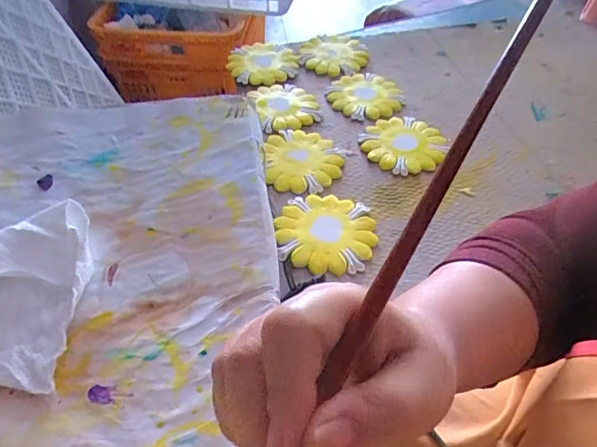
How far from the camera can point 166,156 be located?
475mm

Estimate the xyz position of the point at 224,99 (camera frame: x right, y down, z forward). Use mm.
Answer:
(-85, -140, 525)

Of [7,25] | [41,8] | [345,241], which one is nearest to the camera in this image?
[345,241]

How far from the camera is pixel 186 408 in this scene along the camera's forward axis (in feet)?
1.044

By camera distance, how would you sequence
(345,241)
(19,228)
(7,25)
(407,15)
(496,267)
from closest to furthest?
(496,267) → (19,228) → (345,241) → (7,25) → (407,15)

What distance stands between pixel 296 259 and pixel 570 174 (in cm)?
43.2

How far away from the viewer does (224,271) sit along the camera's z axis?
388 millimetres

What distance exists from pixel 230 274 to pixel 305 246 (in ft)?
0.587

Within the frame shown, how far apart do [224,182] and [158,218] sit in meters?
0.070

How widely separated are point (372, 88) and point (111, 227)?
533mm

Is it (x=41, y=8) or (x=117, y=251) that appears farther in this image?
(x=41, y=8)

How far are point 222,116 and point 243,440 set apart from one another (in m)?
0.411

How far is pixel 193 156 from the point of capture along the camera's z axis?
0.477m

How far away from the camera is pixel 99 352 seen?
0.343m

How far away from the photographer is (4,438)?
0.305m

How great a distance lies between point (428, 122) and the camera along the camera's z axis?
0.723 metres

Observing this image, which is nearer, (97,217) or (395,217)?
(97,217)

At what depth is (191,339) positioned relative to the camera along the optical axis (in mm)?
349

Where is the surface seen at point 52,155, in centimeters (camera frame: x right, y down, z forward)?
(-25.3, -7.0, 47.5)

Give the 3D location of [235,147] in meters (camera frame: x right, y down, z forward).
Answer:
(-0.065, -0.079, 0.479)

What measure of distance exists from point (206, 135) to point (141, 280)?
0.180 m

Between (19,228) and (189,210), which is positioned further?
(189,210)

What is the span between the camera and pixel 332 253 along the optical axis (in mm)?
544
